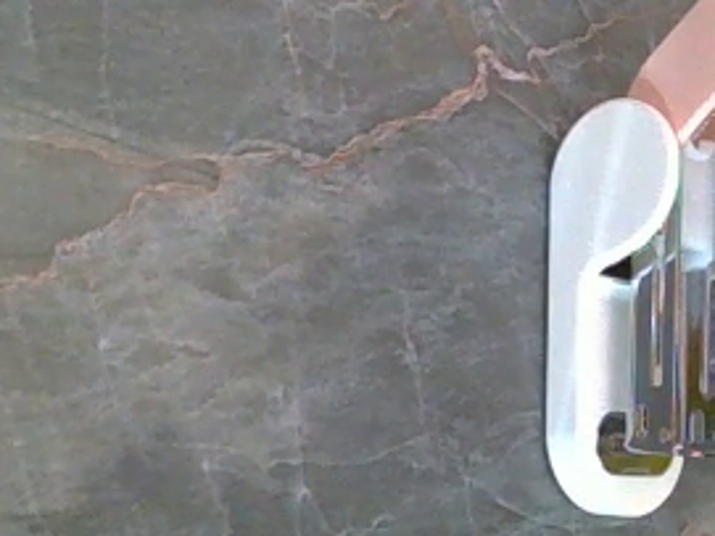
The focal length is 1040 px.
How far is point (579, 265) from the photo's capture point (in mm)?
166

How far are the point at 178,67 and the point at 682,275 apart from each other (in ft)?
0.277

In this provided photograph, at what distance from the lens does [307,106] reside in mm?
148

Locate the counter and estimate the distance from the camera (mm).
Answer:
(62,141), 127 mm

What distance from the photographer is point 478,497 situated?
15.8 cm

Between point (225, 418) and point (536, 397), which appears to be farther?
point (536, 397)

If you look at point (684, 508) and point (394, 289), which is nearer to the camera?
point (394, 289)

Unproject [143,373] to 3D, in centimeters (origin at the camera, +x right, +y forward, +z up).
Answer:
(-2.6, 12.9, -1.3)

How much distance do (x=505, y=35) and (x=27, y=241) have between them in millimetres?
89

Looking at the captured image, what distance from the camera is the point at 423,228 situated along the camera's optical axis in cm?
15.8

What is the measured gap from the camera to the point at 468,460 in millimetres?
158

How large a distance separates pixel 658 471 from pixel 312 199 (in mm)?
75

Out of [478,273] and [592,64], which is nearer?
[478,273]

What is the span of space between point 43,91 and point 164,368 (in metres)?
0.037

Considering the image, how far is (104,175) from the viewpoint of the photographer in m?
0.129

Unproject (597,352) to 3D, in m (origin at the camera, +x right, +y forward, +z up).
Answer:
(0.039, 0.165, -0.013)

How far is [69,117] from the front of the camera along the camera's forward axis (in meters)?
0.128

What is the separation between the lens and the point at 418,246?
0.516ft
